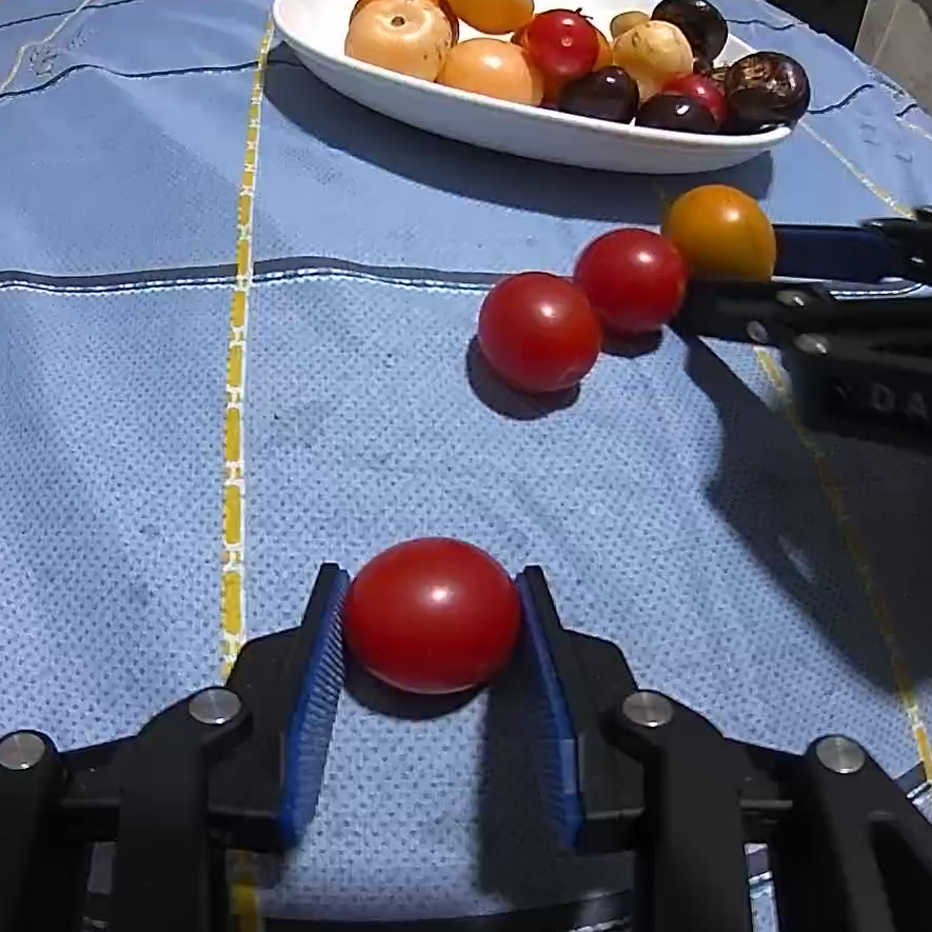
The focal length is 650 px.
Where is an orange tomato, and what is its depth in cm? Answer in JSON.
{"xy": [718, 231], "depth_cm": 16.9}
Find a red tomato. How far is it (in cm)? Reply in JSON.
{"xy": [431, 615], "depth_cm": 10.1}
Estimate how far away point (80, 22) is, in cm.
32.8
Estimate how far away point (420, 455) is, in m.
0.151
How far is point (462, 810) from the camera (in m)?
0.105
